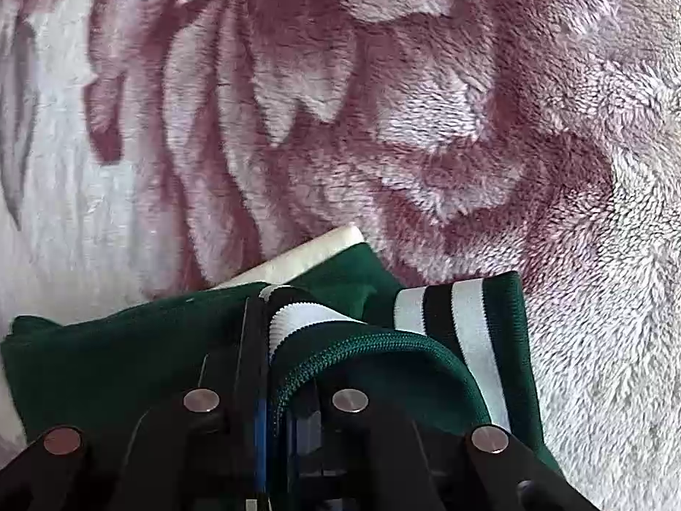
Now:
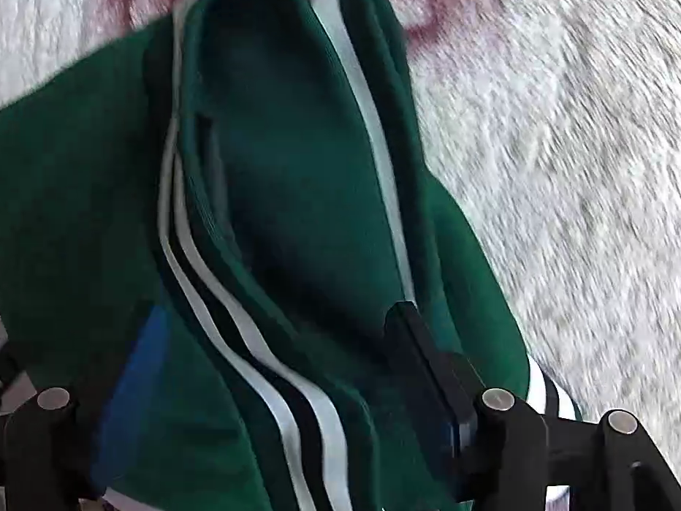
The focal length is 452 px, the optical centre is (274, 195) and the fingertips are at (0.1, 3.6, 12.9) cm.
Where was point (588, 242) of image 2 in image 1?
[653, 458]
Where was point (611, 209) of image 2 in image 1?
[677, 428]
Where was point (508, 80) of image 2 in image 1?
[597, 327]
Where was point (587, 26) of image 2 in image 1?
[675, 263]
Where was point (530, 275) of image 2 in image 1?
[598, 492]
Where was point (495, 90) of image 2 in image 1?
[584, 339]
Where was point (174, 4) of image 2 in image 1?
[247, 247]
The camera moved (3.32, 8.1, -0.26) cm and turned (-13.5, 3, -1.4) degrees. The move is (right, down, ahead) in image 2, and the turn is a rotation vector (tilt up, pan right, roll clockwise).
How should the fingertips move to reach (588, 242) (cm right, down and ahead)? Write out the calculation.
Same point in image 1: (653, 458)
Lens distortion: too large to triangulate
Depth by eye ≈ 17.8 cm
Right of the camera ≈ 15.2 cm
Down from the camera ≈ 2.3 cm
From the fingertips = (right, down, depth) - fingertips = (15.2, 2.3, 17.8) - (0.1, 3.6, 12.9) = (15.1, -1.3, 4.9) cm
Would closing now pinch that exact spot? no
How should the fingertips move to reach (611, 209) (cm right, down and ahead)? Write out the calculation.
Same point in image 1: (677, 428)
Lens distortion: too large to triangulate
Depth by eye ≈ 17.1 cm
Right of the camera ≈ 16.1 cm
Down from the camera ≈ 0.7 cm
From the fingertips = (right, down, depth) - fingertips = (16.1, 0.7, 17.1) - (0.1, 3.6, 12.9) = (16.0, -2.9, 4.2) cm
Would closing now pinch that exact spot? no
